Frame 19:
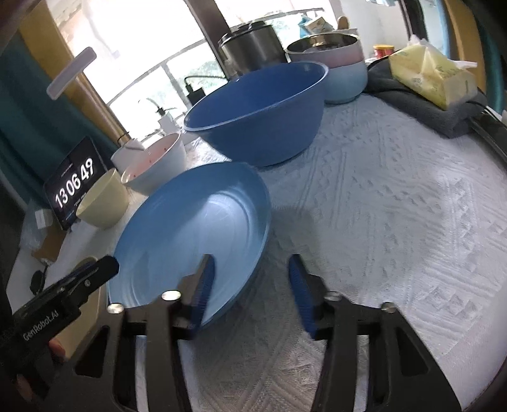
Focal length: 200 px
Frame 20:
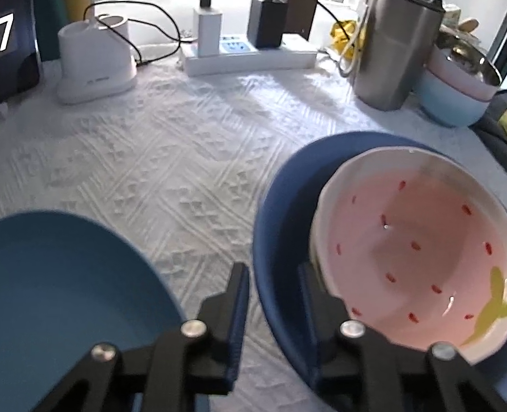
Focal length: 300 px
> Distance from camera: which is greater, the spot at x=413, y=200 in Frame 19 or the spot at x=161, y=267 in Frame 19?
spot at x=161, y=267 in Frame 19
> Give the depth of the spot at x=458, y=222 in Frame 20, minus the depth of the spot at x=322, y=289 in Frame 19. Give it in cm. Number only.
7.0
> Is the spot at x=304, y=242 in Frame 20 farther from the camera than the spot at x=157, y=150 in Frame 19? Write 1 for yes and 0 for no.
0
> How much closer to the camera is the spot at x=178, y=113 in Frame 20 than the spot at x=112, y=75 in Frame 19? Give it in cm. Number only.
95.9
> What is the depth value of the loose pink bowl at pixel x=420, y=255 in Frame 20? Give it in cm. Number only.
16.4
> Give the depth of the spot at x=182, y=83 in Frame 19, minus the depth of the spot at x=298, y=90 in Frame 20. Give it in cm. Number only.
119.7
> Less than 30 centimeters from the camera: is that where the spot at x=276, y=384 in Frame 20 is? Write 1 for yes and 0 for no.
1
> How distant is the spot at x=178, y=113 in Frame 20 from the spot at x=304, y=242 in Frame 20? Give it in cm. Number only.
20.9
